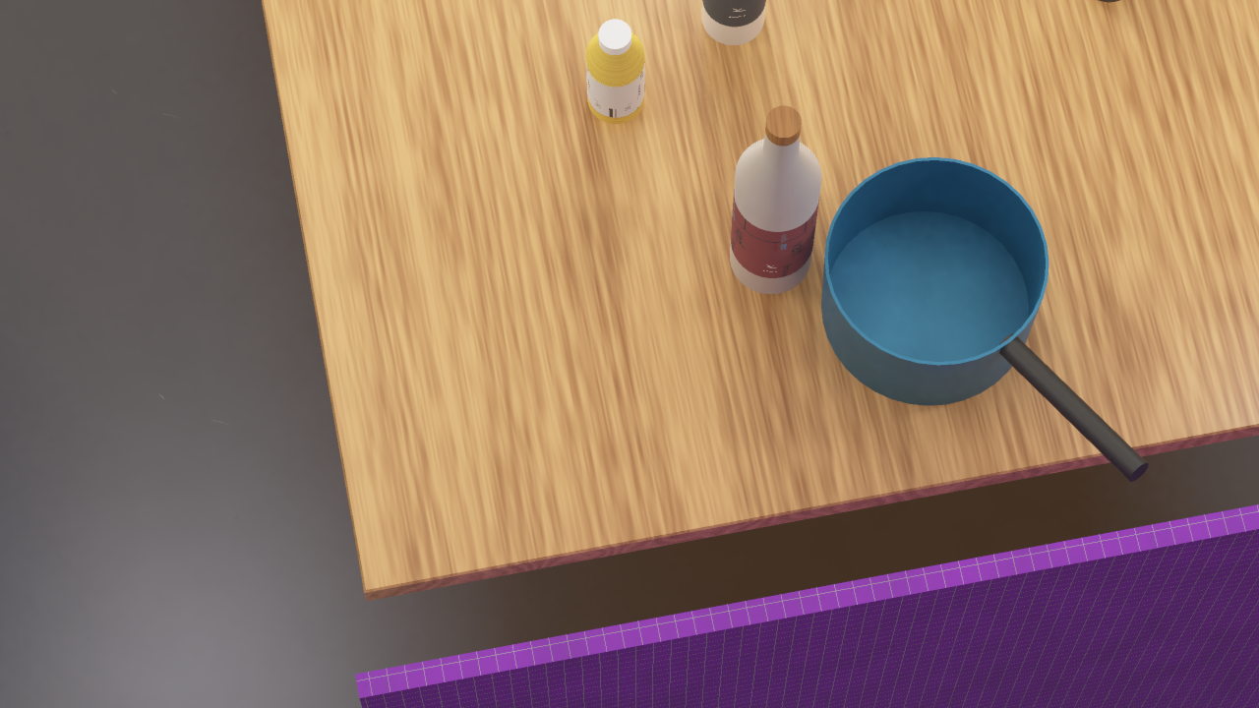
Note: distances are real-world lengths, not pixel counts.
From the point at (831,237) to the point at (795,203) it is 0.10 m.
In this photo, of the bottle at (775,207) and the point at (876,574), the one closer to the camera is the bottle at (775,207).
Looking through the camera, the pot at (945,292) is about 3.11 m away.
